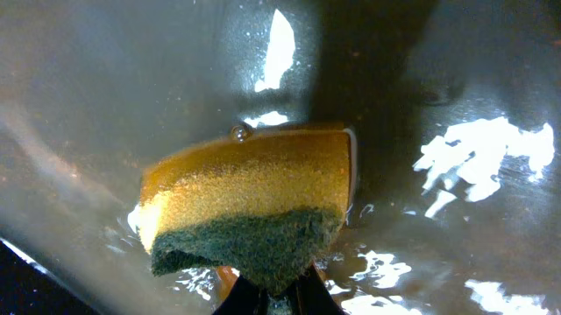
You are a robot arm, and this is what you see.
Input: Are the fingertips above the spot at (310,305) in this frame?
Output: Yes
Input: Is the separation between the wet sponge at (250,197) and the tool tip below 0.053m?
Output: Yes
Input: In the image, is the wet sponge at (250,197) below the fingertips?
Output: No
